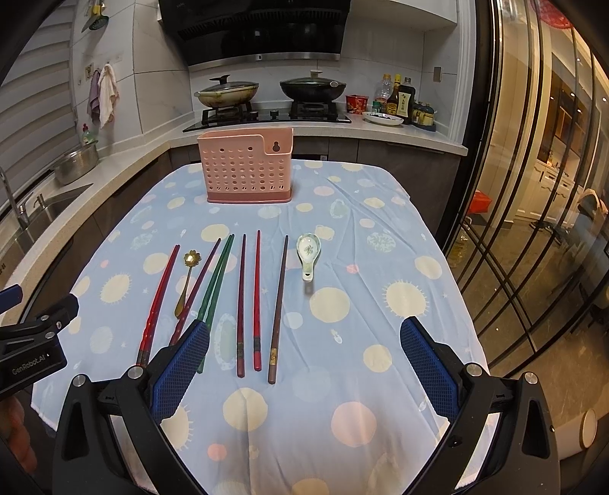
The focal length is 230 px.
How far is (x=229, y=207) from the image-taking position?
0.46 m

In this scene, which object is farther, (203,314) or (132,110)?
(132,110)

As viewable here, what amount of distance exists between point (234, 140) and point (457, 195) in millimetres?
1079

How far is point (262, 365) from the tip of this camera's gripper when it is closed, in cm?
13.7

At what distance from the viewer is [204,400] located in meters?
0.19

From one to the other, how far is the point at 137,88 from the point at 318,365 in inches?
46.02

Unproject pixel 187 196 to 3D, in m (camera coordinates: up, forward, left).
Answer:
(0.141, 0.496, 0.280)

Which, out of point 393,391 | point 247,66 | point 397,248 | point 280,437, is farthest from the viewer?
point 247,66

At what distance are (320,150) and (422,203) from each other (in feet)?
1.84

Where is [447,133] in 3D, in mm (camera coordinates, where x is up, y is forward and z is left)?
(613, 905, -707)

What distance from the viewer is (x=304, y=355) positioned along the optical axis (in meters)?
0.24

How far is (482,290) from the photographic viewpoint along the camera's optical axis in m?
1.23

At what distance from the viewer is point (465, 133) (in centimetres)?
80.3

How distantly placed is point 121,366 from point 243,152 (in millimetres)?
398

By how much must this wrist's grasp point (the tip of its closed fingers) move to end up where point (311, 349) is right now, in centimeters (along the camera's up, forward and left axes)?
(-6.7, 11.7, -0.5)

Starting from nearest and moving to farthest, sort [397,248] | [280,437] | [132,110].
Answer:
[280,437] < [397,248] < [132,110]

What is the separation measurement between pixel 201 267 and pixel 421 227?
405 mm

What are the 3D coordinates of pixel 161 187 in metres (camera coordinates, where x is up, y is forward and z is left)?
(0.187, 0.543, 0.396)

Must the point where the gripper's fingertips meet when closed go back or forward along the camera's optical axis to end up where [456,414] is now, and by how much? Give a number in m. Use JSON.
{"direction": "back", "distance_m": 0.077}

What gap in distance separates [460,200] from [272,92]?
1.22 metres

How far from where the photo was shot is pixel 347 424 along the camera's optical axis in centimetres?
18.3

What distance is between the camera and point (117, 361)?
0.20 meters

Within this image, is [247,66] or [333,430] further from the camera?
[247,66]

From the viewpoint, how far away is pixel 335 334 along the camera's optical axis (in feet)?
0.86

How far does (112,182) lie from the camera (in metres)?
0.50

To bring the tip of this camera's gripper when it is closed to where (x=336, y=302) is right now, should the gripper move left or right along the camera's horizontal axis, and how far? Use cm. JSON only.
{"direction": "right", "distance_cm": 3.7}

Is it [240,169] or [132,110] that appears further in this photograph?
[132,110]
